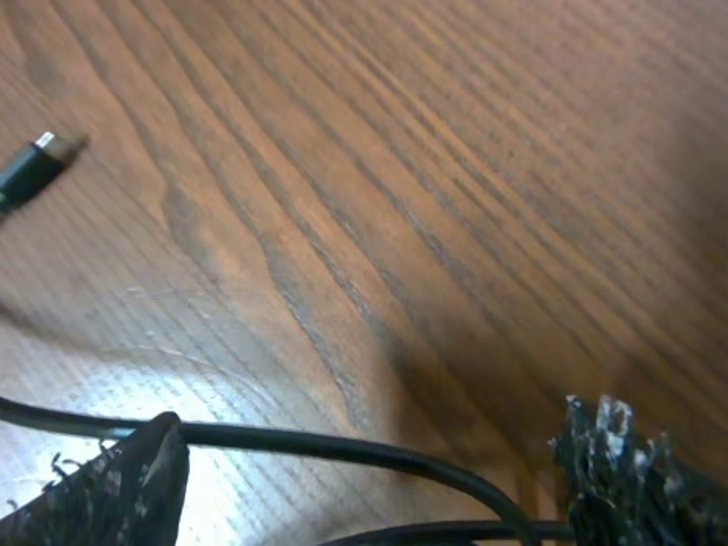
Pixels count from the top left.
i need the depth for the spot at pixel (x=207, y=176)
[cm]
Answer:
~18 cm.
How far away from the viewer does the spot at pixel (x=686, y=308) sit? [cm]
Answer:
~16 cm.
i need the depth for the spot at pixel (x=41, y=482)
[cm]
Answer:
~16 cm.
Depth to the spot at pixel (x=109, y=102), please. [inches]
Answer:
~7 in.
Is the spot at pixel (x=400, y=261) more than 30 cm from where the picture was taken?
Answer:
No.
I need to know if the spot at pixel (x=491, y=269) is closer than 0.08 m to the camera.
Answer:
No.
